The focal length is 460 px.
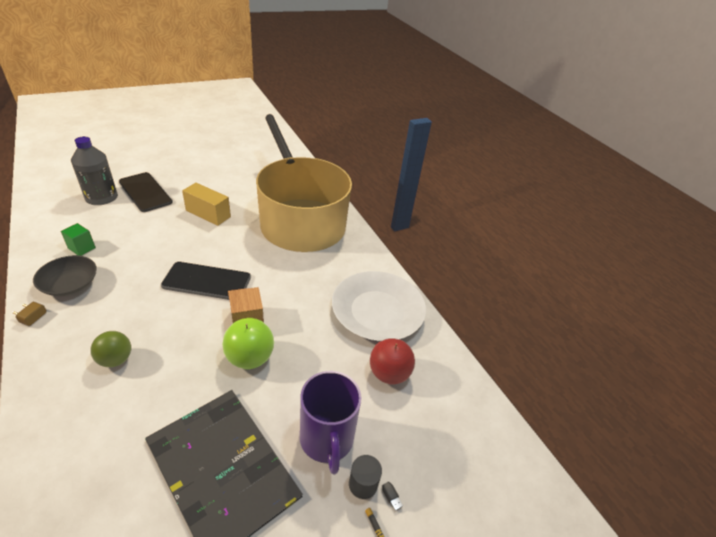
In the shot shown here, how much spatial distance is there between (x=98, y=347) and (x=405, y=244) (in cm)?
156.1

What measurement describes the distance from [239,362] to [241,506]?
202 mm

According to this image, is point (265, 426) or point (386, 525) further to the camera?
point (265, 426)

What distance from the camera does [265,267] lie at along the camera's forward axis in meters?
0.92

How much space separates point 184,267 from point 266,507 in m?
0.49

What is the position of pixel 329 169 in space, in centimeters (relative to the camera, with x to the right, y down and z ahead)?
(-6.4, -22.5, 103.7)

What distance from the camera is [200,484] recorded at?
596mm

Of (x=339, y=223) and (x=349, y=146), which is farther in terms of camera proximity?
(x=349, y=146)

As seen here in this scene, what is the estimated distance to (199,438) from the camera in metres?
0.64

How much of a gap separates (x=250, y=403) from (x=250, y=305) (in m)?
0.16

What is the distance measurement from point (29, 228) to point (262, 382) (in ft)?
2.05

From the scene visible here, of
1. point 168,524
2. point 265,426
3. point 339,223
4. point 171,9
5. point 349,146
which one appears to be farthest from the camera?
point 349,146

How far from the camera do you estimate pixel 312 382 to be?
2.053 ft

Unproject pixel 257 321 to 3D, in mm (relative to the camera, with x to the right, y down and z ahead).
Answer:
(-161, 85, 729)

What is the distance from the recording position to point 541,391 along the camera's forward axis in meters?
1.58

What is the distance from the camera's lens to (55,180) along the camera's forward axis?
1.07 metres

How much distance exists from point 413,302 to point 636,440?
1111 millimetres

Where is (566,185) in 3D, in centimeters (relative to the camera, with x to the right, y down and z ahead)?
(121.4, -48.1, 265.2)

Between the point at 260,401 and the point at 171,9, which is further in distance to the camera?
the point at 171,9

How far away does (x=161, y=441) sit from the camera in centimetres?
63.3

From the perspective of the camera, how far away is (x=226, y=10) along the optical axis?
1.47 m

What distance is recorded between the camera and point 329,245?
0.99 m

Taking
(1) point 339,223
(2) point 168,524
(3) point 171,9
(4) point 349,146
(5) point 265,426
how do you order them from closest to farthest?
(2) point 168,524 → (5) point 265,426 → (1) point 339,223 → (3) point 171,9 → (4) point 349,146
